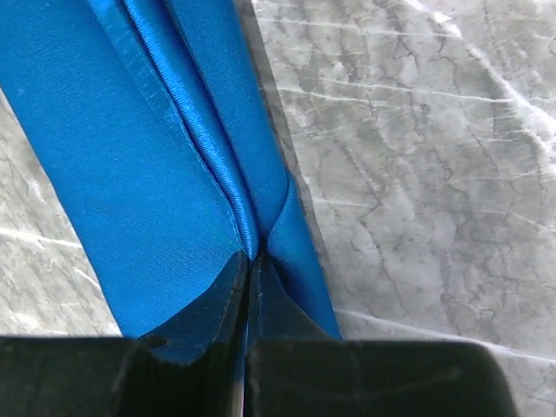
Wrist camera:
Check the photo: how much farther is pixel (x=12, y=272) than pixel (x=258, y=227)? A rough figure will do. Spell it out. Six centimetres
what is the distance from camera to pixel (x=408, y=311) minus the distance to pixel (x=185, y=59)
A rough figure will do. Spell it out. Two centimetres
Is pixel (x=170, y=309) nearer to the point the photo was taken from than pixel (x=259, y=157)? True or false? False
